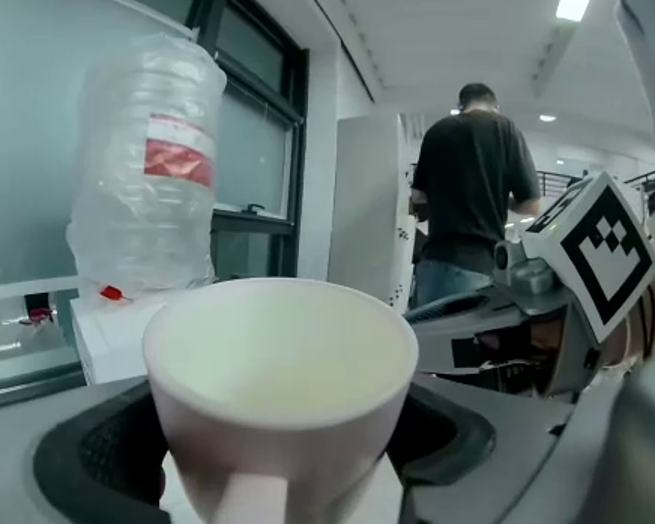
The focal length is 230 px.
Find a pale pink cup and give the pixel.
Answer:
(281,407)

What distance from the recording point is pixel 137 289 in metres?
0.270

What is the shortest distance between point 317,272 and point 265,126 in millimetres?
1010

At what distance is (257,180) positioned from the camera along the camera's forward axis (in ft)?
4.175

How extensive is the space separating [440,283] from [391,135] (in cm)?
96.5

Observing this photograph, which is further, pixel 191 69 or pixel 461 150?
pixel 461 150

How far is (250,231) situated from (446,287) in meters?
0.973

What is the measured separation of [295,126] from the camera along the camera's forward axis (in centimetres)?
146.5

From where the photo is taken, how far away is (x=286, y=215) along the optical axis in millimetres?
1531

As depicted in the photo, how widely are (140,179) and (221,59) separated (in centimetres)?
102.7

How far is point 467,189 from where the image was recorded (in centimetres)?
74.3

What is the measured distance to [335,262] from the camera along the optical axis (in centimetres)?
149.6

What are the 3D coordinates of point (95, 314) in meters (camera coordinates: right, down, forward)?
(-0.337, 0.080, 0.221)

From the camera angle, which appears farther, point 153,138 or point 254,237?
point 254,237

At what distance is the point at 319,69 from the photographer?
56.57 inches

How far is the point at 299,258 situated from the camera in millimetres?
1584

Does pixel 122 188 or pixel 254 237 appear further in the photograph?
pixel 254 237

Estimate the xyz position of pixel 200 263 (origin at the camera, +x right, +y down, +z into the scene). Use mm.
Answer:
(-239, 2, 384)
